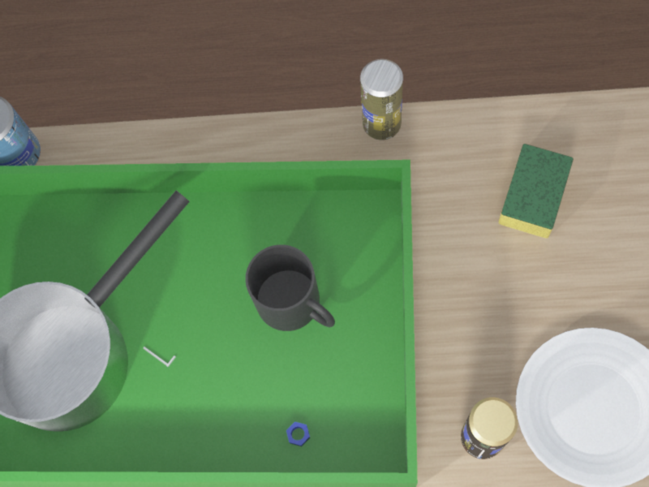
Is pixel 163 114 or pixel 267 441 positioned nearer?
pixel 267 441

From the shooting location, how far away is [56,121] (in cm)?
211.5

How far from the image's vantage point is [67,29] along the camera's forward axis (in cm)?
219.1

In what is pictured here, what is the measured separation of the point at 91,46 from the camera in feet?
7.127

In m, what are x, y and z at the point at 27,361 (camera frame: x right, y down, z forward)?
(-0.381, 0.152, 1.226)

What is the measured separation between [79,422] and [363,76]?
0.552 metres

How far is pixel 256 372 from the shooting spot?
1.207m

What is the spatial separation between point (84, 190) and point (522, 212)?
1.909ft

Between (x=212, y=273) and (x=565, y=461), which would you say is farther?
(x=212, y=273)

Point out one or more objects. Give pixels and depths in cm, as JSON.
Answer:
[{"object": "mug", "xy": [285, 287], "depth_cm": 123.8}, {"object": "nut", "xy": [294, 427], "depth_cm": 116.8}, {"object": "pot", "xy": [69, 342], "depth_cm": 123.1}, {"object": "plate", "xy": [588, 407], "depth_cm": 116.7}]

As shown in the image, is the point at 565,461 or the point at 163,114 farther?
the point at 163,114

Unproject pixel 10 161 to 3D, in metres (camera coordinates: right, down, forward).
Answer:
(-0.419, -0.109, 1.275)

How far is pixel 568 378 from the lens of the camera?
3.872 feet

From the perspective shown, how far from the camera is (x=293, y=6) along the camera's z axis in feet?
7.136

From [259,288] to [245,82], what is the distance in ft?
3.223

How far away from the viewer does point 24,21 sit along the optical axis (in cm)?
220.5

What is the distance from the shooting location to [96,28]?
2187mm

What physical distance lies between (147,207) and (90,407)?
288 millimetres
